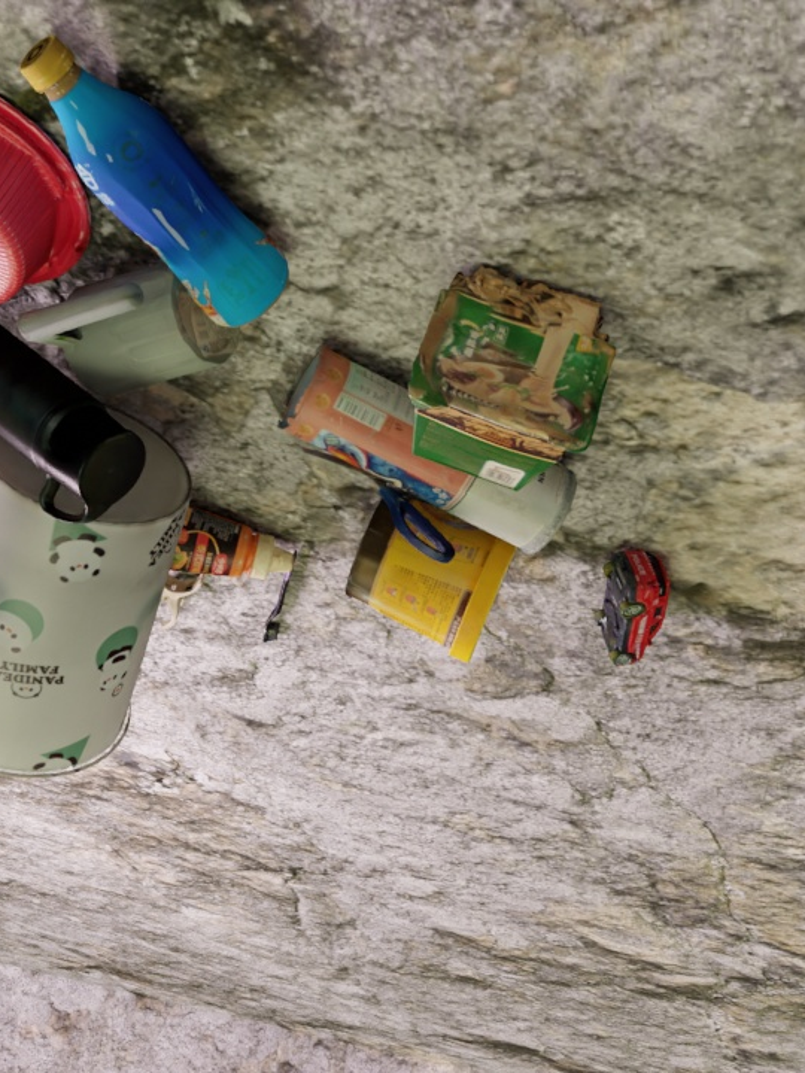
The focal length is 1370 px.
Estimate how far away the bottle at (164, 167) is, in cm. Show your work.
Edge pixels: (32, 47), (267, 310)
True size across the line of sight ≈ 22.3 cm
Size in pixels = √((267 − 32)² + (310 − 47)²) = 353 px
Distance = focal length × true size / size in pixels = 1370 × 22.3 / 353 = 86.5 cm
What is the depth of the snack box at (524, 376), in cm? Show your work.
Edge pixels: (542, 281), (478, 474)
True size across the line of sight ≈ 13.4 cm
Size in pixels = √((542 − 478)² + (474 − 281)²) = 203 px
Distance = focal length × true size / size in pixels = 1370 × 13.4 / 203 = 90.4 cm
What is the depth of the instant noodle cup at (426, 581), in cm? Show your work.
Edge pixels: (361, 539), (492, 604)
True size across the line of sight ≈ 11.9 cm
Size in pixels = √((492 − 361)² + (604 − 539)²) = 146 px
Distance = focal length × true size / size in pixels = 1370 × 11.9 / 146 = 111.7 cm
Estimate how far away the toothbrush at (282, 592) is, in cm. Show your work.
Edge pixels: (291, 548), (271, 640)
True size across the line of sight ≈ 9.2 cm
Size in pixels = √((291 − 271)² + (640 − 548)²) = 94 px
Distance = focal length × true size / size in pixels = 1370 × 9.2 / 94 = 134.1 cm
